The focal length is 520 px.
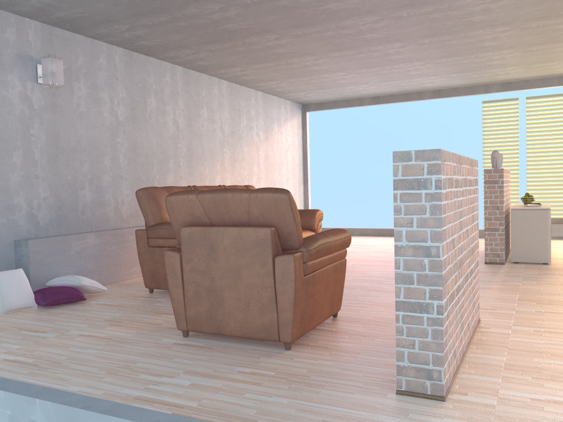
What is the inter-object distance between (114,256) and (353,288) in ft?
7.92

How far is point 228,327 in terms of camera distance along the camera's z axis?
3.05 metres

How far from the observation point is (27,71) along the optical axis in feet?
15.0

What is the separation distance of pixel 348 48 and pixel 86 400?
4.95 metres

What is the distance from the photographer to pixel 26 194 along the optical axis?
14.9 feet

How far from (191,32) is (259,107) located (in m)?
3.28

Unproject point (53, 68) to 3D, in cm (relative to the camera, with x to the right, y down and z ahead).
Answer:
(-202, -126, 459)

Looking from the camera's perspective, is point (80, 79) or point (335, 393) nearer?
point (335, 393)

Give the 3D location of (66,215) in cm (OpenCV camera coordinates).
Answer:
(-205, 4, 492)

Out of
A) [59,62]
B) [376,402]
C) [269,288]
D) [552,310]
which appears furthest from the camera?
[59,62]

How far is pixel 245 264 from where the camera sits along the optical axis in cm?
294

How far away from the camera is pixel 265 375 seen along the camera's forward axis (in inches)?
100

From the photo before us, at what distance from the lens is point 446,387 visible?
2244 mm

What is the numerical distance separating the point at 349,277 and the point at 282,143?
436 centimetres

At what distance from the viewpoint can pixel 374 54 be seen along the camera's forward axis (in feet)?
20.5

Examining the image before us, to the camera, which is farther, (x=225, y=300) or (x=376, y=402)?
(x=225, y=300)

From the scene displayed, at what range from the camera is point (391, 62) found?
666 centimetres

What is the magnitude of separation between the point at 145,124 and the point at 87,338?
322 centimetres

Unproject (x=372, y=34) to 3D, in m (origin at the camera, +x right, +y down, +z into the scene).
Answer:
(0.94, -1.82, 5.41)

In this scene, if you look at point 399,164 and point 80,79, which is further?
point 80,79

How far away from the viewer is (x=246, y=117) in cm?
797

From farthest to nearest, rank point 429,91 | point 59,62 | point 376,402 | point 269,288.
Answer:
point 429,91, point 59,62, point 269,288, point 376,402

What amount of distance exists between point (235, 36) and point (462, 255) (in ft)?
11.7
